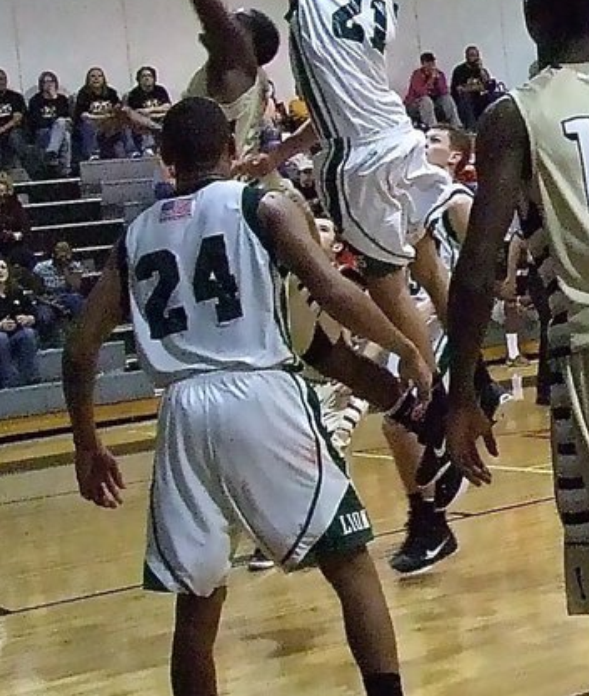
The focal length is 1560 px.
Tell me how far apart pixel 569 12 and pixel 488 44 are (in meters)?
18.4

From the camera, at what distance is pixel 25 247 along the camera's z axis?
13.9 metres

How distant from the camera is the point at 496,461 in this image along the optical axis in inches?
351

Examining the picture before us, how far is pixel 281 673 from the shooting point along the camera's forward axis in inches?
194

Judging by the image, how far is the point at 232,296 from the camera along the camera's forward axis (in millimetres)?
3438

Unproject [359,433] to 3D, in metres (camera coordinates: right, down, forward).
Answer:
(0.46, 0.60, 11.15)

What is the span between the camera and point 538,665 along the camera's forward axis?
15.6 feet

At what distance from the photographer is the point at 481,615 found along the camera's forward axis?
5.41m

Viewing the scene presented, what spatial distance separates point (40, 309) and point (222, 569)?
406 inches

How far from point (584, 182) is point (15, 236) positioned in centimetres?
1134

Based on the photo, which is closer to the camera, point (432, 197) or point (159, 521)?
point (159, 521)

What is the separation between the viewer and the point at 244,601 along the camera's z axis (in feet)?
19.7

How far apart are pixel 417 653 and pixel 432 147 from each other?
8.16 ft

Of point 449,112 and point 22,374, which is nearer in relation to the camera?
point 22,374

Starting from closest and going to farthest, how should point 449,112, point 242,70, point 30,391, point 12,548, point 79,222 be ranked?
point 242,70, point 12,548, point 30,391, point 79,222, point 449,112

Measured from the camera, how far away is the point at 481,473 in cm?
317

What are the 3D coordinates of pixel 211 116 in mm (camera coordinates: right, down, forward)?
(-193, -537, 3592)

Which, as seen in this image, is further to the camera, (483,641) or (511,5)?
(511,5)

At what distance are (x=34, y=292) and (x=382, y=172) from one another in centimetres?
865

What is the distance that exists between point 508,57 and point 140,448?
461 inches

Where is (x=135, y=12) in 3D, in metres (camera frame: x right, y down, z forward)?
(-1.91, -4.04, 18.67)

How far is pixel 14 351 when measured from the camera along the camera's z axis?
517 inches

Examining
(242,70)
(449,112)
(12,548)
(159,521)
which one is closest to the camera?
(159,521)
